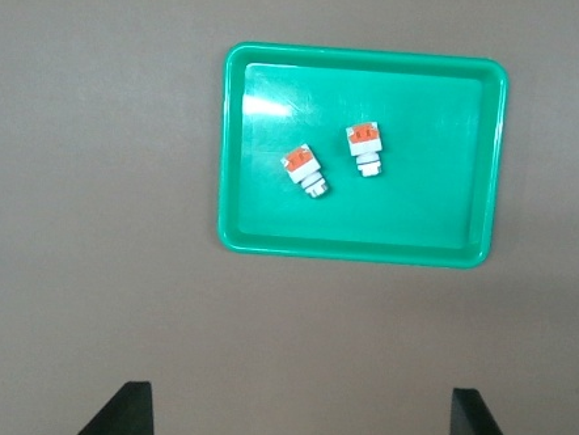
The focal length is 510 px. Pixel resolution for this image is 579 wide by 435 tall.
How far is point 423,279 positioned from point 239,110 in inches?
12.52

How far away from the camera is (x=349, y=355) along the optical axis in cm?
67.1

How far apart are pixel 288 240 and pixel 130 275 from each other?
0.704ft

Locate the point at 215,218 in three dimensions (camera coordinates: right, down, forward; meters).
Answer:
(-0.094, 0.001, 0.663)

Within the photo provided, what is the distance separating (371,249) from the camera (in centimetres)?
63.8

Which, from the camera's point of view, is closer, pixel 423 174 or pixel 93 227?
pixel 423 174

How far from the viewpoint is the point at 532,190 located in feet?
2.036

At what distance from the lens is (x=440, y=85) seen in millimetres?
612

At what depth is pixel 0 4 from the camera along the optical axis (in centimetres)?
65.2

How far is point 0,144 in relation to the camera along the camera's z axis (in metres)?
0.675

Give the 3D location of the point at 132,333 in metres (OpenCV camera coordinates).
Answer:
(-0.207, 0.155, 0.694)

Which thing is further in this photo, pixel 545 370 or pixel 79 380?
pixel 79 380

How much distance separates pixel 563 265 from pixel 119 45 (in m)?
0.627

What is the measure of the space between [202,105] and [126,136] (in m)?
0.105

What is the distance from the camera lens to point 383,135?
62.8cm

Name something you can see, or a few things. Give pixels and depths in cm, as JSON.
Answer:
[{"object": "green tray", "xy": [435, 168], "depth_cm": 62.7}]

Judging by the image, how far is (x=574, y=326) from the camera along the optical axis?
2.093 feet
